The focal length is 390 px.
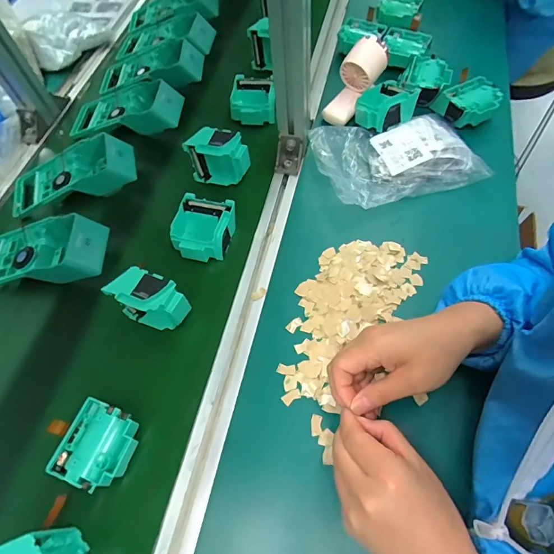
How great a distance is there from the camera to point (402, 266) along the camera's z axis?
48.8 cm

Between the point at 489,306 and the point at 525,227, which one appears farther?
the point at 525,227

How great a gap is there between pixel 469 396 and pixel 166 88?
0.606 metres

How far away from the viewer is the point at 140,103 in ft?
2.125

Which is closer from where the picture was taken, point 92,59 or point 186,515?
point 186,515

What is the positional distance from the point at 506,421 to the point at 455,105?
46.5 cm

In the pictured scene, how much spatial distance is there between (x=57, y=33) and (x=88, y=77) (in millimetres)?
94

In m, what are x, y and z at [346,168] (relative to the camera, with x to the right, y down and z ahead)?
(0.098, -0.154, 0.550)

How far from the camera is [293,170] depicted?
22.53 inches

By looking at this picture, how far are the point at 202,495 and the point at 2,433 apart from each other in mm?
269

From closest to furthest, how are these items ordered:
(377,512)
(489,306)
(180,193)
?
(377,512) < (489,306) < (180,193)

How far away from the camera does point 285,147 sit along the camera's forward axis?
574 millimetres

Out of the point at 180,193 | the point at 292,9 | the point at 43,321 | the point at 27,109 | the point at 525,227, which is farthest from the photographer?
the point at 525,227

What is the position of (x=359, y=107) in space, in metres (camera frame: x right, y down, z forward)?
(0.122, -0.251, 0.577)

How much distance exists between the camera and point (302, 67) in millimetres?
470

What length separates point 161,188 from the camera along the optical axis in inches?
23.22

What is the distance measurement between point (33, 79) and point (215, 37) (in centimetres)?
31.7

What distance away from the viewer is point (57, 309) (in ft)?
1.688

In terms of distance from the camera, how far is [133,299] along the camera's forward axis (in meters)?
0.416

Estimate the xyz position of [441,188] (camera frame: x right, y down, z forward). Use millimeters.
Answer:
(231, -124, 543)

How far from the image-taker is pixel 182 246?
0.502m

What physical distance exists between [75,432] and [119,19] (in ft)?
2.674

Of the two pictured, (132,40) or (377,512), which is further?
(132,40)
